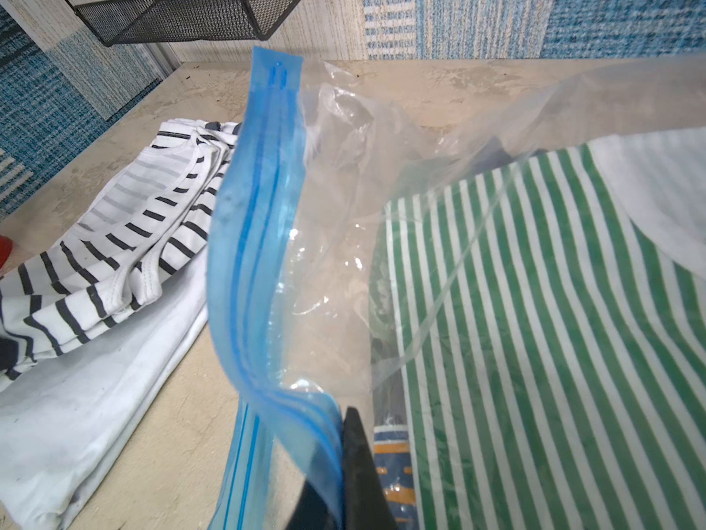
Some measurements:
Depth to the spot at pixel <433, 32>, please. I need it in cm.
approx. 34.2 centimetres

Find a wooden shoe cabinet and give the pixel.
I don't see a wooden shoe cabinet.

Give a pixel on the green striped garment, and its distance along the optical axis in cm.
<565, 343>, 14.3 centimetres

